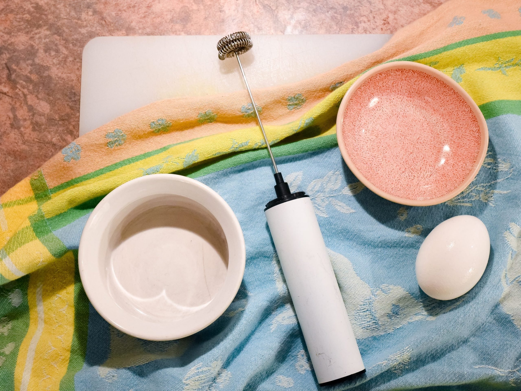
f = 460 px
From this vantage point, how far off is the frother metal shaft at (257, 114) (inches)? approx. 11.9 inches
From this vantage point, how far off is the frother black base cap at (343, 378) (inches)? approx. 10.8 inches
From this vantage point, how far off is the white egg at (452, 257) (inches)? approx. 10.5 inches
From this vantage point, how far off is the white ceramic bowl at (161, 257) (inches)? approx. 11.1 inches
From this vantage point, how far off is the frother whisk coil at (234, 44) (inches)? approx. 11.9 inches
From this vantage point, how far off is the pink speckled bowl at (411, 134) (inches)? approx. 12.0 inches
